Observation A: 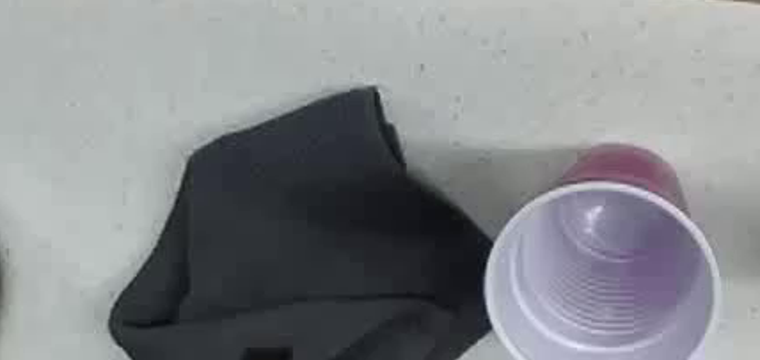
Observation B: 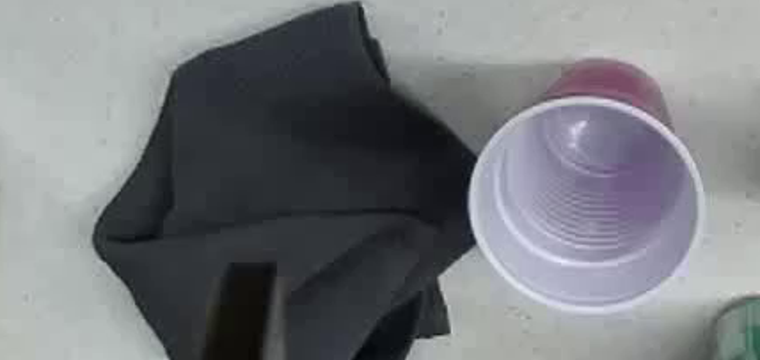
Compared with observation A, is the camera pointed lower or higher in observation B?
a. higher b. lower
b.
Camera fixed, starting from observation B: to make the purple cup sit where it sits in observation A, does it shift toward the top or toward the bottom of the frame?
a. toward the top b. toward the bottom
b.
